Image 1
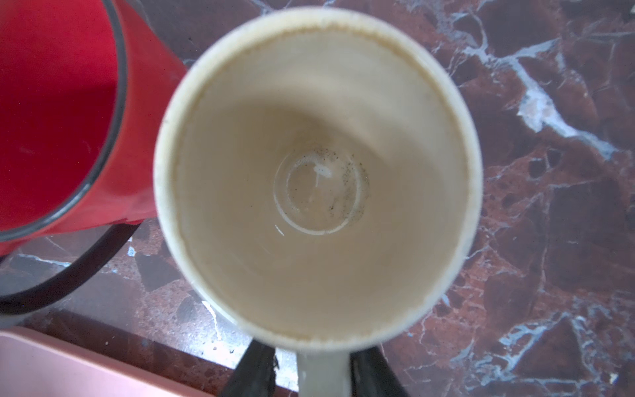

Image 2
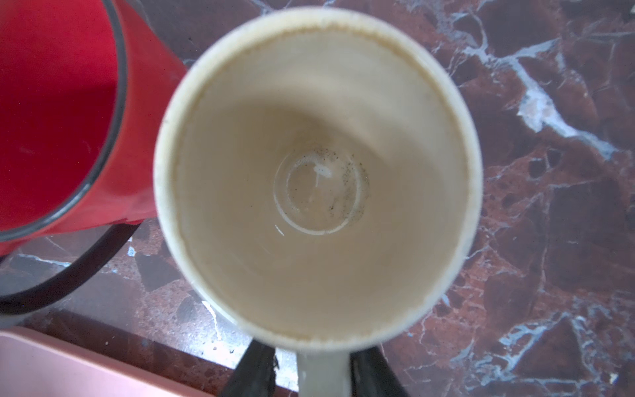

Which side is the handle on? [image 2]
left

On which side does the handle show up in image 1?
left

